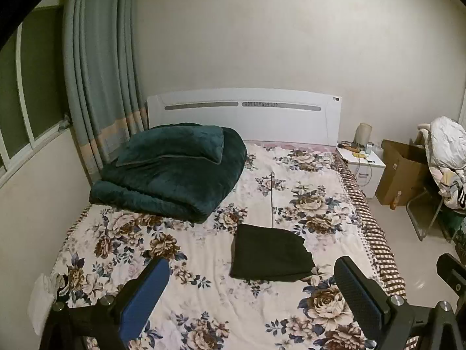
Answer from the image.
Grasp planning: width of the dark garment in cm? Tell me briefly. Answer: 34.3cm wide.
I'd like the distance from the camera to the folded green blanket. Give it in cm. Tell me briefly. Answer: 97.0cm from the camera.
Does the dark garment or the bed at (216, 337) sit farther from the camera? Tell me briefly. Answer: The farther one is the dark garment.
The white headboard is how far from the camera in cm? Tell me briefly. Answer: It's 164.7cm away.
